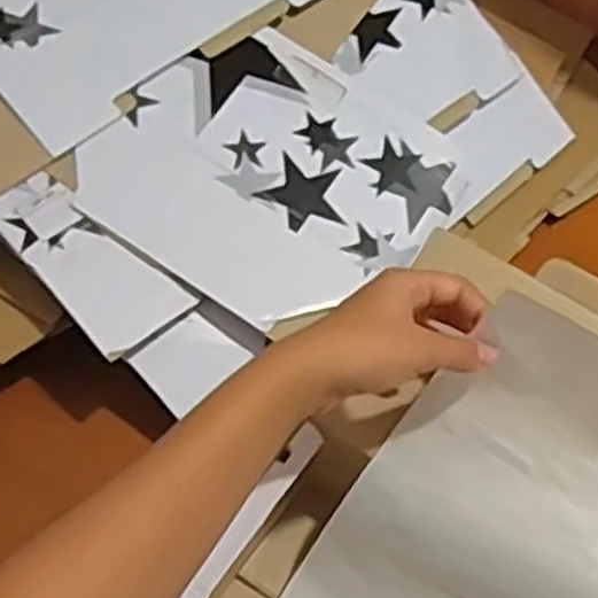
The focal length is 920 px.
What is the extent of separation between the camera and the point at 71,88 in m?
0.649

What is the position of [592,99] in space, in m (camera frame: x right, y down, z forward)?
(0.259, -0.174, 0.815)

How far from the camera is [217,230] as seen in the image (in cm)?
63.8

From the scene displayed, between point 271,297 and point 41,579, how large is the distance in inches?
11.78

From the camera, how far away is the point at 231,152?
0.654 m

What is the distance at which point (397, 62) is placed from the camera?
2.411ft

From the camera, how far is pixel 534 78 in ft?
2.577

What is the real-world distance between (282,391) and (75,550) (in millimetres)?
119

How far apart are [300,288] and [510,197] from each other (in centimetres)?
22.3

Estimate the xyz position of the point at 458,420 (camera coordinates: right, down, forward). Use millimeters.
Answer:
(93, 71, 523)

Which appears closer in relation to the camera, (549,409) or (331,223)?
(549,409)

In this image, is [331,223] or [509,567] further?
[331,223]

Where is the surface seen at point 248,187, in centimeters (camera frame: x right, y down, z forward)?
(-3.4, -7.6, 64.7)

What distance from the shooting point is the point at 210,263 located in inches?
24.91

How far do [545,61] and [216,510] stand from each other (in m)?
0.553

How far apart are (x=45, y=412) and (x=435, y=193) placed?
12.72 inches

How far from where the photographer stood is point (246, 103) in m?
0.670

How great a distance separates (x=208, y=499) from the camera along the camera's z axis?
0.406m

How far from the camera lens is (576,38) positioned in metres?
0.839

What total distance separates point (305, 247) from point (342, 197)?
4.7 centimetres
